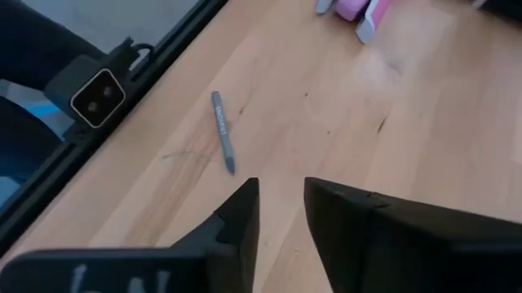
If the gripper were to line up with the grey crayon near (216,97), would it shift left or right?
Easy: left.
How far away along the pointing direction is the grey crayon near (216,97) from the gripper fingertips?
I'd say 18.1 cm.
